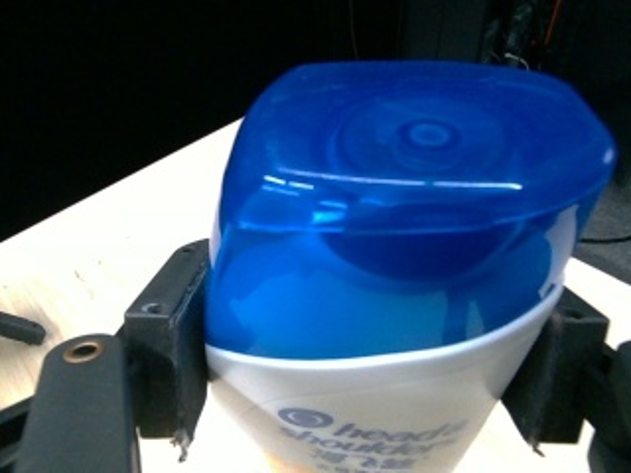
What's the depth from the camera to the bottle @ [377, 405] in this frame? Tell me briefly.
The bottle @ [377, 405] appears at a camera distance of 7.0 cm.

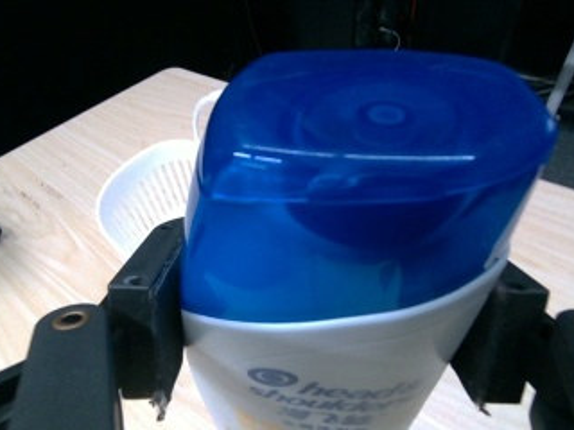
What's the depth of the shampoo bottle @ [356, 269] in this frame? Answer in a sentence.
The shampoo bottle @ [356, 269] appears at a camera distance of 5.9 cm.

